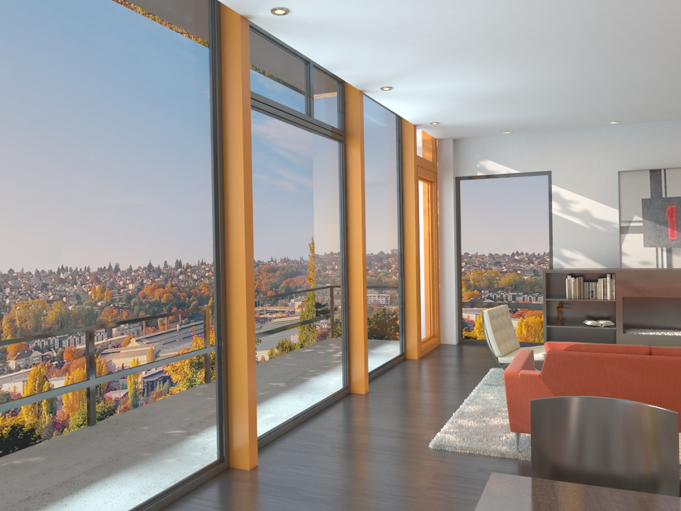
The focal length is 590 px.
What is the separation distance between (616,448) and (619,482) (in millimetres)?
118

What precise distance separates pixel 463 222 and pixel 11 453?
745cm

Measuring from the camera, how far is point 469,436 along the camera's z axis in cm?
463

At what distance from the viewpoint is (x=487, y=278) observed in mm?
9020

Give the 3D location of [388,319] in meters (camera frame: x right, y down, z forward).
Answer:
(0.60, 0.86, 7.42)

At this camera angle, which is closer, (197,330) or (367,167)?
(197,330)

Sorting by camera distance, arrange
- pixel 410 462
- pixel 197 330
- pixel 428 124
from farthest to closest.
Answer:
pixel 428 124 > pixel 410 462 > pixel 197 330

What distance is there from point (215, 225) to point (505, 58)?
9.65 ft

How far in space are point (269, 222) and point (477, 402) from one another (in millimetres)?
2628

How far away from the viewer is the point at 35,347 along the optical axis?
2769 mm

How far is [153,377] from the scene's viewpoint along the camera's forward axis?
11.5ft

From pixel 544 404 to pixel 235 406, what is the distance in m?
2.51

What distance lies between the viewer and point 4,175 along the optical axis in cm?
264

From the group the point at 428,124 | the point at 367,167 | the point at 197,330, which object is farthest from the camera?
the point at 428,124

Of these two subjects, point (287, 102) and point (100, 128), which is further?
point (287, 102)

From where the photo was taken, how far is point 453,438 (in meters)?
4.59

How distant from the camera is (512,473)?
3945mm

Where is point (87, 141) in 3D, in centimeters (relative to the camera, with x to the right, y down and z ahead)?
(-132, -57, 307)

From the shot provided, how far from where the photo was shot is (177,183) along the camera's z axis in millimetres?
3722

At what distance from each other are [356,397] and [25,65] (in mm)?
4326

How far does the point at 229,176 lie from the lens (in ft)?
13.5

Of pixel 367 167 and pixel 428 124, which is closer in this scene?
pixel 367 167

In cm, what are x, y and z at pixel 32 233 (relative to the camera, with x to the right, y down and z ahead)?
(-144, -8, 276)
